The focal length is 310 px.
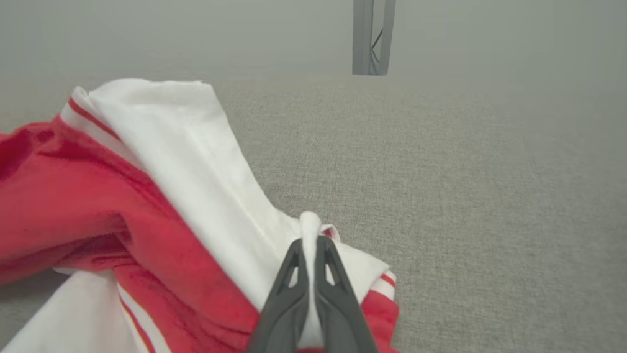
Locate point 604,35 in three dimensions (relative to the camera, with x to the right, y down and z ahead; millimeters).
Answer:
(477, -231, 521)

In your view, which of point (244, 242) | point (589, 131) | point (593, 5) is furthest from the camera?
point (593, 5)

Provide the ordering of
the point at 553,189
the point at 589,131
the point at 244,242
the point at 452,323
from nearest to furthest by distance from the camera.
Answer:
the point at 244,242
the point at 452,323
the point at 553,189
the point at 589,131

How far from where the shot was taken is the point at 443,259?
0.494 feet

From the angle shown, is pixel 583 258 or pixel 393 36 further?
pixel 393 36

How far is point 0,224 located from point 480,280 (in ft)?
0.705

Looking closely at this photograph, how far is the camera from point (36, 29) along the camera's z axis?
699 mm

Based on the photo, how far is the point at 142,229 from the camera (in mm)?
107

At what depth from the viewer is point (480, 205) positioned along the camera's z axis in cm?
17.8

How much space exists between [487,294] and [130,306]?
158 millimetres

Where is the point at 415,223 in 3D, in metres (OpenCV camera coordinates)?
(0.056, 0.026, 0.169)

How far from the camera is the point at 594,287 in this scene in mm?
137

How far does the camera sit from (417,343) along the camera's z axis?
121 mm

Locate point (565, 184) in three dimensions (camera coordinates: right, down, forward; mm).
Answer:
(158, 5, 192)

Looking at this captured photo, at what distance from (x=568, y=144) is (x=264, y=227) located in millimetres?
237

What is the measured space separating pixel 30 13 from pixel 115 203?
0.864 meters

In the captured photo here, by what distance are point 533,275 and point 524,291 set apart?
11 millimetres

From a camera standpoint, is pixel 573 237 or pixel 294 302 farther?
pixel 573 237

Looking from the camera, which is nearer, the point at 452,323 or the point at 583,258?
the point at 452,323

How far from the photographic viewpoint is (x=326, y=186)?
197 millimetres

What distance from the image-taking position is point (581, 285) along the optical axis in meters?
0.138

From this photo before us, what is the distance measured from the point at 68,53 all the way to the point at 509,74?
946mm

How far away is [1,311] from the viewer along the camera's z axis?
0.142m
